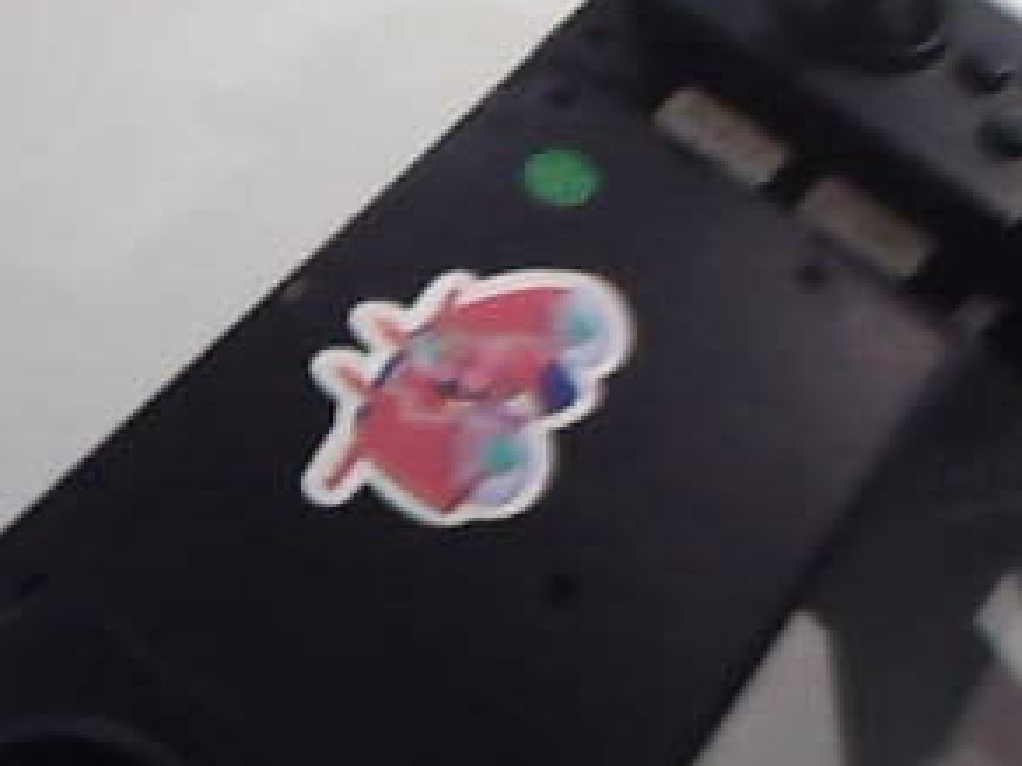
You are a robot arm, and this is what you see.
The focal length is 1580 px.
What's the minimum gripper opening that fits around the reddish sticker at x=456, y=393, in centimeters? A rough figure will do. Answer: Approx. 4cm.
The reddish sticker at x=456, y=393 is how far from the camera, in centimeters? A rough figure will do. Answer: Approx. 20cm.
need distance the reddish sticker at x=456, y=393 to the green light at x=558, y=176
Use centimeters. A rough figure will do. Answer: Approx. 4cm.
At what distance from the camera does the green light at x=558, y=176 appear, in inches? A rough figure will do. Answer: Approx. 9in.
